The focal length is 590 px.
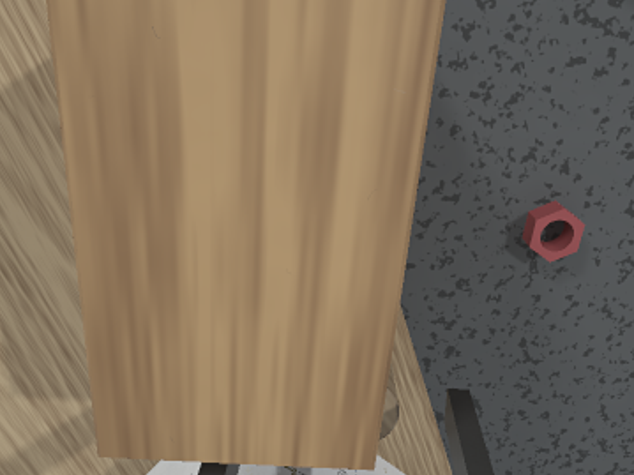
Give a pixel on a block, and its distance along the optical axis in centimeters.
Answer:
[239,200], 9.9 centimeters

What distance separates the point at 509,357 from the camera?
21.0cm

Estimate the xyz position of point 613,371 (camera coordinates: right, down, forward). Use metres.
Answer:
(0.112, 0.051, 0.211)

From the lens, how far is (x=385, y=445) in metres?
0.226

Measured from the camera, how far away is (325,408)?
0.115 m

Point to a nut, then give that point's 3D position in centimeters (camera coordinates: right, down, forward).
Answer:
(562, 241), at (8.1, 0.1, 18.8)

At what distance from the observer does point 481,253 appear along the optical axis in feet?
0.638

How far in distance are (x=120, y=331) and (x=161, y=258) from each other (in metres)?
0.017

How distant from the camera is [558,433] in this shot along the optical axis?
0.730 ft

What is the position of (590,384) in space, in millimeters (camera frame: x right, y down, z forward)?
(105, 56, 213)

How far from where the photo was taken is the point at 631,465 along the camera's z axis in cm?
22.8

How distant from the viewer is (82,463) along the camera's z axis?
231 mm

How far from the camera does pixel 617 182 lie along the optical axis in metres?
0.184

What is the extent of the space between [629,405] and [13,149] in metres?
0.234
